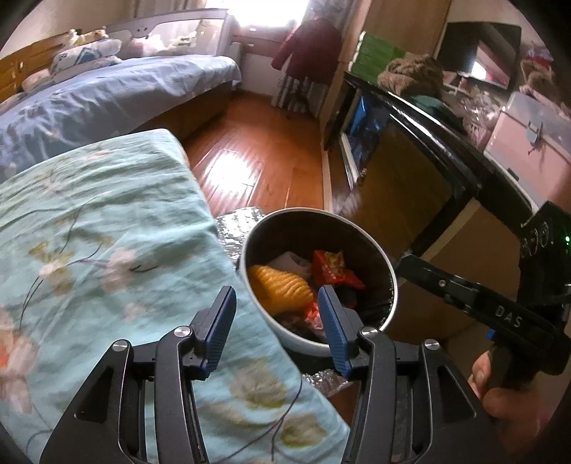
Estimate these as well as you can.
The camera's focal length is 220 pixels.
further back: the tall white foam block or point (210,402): can't see any tall white foam block
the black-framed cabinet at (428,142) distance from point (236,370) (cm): 44.2
